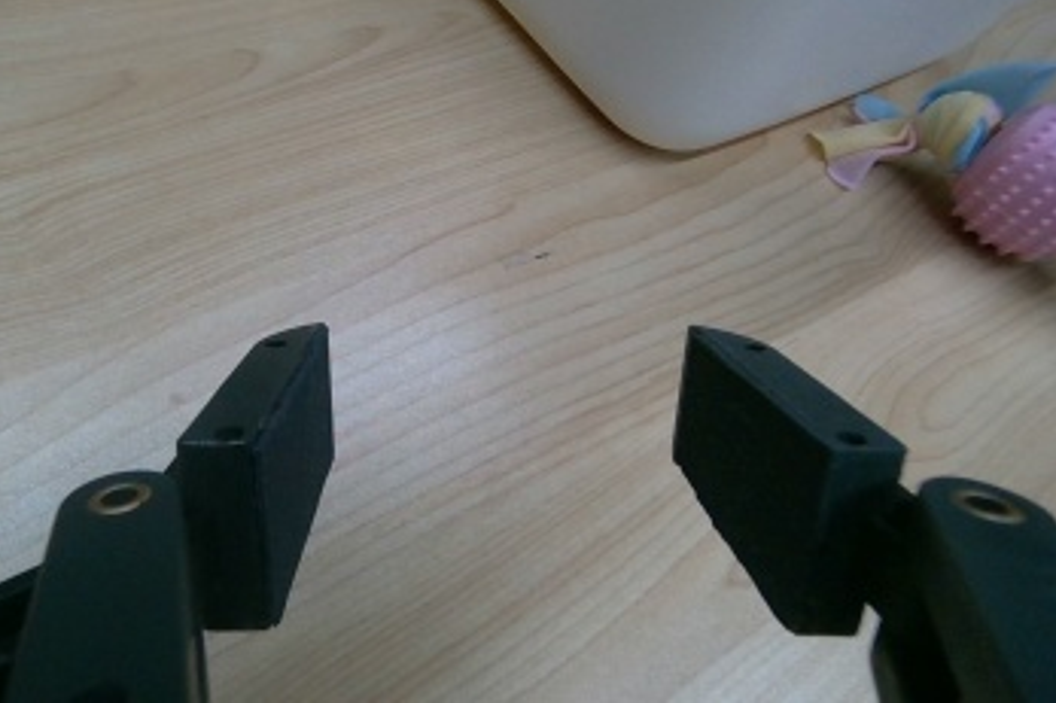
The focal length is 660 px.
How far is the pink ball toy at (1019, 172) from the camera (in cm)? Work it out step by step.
Real size ≈ 5.2 cm
Endpoints: (1019, 114), (1019, 257)
Size in pixels = 257 − 114 = 143 px
Distance = focal length × real size ÷ size in pixels = 660 × 5.2 ÷ 143 = 24.0 cm
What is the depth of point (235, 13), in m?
0.240
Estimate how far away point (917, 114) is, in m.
0.263
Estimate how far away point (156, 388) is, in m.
0.165
